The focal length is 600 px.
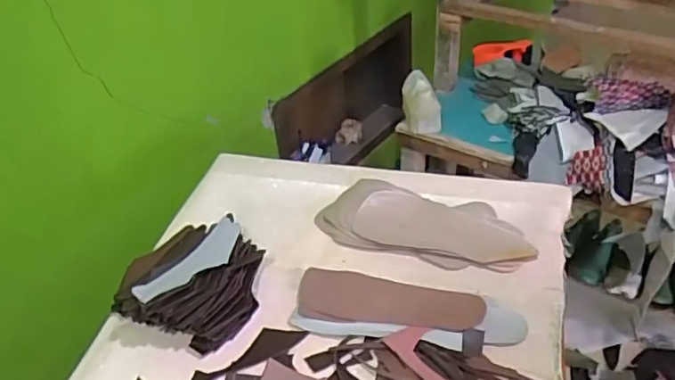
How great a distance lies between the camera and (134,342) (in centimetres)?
78.9

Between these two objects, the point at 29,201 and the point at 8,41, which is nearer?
the point at 8,41

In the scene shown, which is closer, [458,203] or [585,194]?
[458,203]

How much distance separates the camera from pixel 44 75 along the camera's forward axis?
3.284 feet

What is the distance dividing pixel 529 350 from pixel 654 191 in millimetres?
509

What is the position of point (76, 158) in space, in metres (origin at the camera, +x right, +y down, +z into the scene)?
(-0.475, -0.057, 1.097)

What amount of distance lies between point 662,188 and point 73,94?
41.26 inches

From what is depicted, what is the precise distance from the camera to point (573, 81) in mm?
1301

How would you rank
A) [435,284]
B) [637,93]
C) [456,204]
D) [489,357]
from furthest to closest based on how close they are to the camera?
[637,93]
[456,204]
[435,284]
[489,357]

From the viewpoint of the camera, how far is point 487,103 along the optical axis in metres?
1.357

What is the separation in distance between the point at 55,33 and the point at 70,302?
53.6cm

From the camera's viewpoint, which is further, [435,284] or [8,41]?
[8,41]

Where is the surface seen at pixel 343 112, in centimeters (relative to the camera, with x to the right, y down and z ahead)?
(1.8, -24.2, 189.9)

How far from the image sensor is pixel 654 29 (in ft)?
3.902

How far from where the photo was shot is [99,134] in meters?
1.102

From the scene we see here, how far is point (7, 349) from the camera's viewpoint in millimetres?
1149

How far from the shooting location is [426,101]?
1251mm

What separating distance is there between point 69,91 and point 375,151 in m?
1.000

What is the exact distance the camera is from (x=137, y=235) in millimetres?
1228

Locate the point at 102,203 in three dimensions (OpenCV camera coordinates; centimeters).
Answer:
(-45.3, 2.7, 116.4)

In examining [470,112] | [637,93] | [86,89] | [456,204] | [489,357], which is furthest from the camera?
[470,112]

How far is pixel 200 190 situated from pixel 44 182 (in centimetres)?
29.7

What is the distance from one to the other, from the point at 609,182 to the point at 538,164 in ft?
0.428
